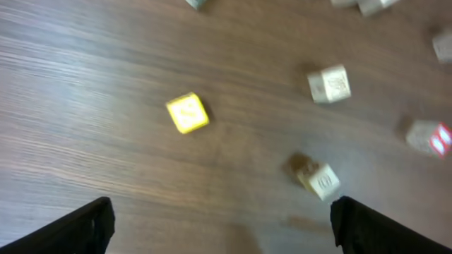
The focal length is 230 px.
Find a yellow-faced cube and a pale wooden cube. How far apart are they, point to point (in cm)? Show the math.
Yellow-faced cube: pixel (186, 109), depth ≈ 22.2 cm
Pale wooden cube: pixel (328, 81), depth ≈ 24.6 cm
Gap across the image ≈ 15.2 cm
Depth gap = 24.6 - 22.2 = 2.4 cm
Straight-line distance = sqrt(gap across the image^2 + depth gap^2) = sqrt(15.2^2 + 2.4^2) = 15.4 cm
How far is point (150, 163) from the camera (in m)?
0.25
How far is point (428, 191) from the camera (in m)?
0.33
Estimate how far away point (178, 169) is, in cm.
25.5
